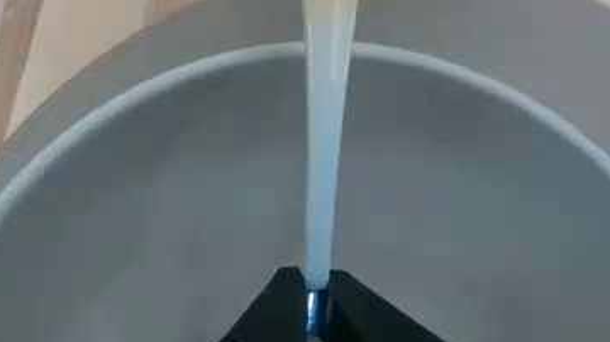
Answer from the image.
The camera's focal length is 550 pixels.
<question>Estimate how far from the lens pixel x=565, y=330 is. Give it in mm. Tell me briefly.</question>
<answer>Along the camera's viewing axis, pixel x=565, y=330 is 181 mm out.</answer>
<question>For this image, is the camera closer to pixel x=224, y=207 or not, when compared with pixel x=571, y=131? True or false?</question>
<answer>true</answer>
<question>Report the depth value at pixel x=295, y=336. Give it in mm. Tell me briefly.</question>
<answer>From the lens, pixel x=295, y=336 is about 75 mm away.</answer>
